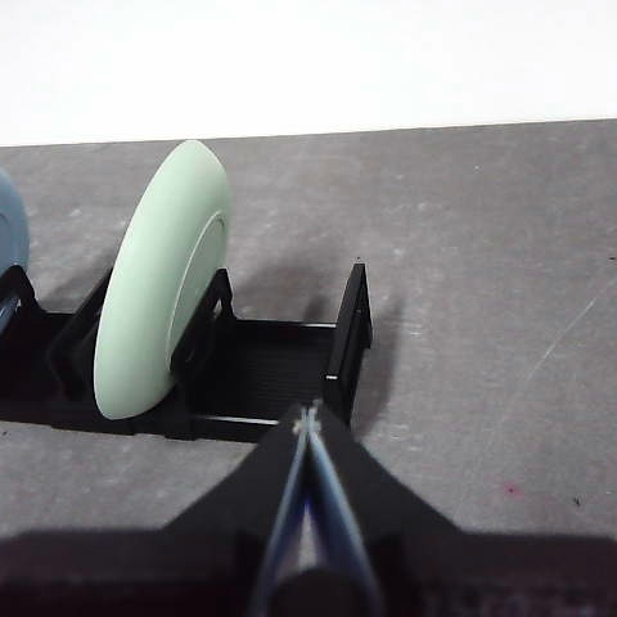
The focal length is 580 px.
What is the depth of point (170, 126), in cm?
83.5
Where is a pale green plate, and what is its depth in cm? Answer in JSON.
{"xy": [174, 247], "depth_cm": 32.6}
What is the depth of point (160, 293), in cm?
32.4
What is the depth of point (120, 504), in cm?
39.1
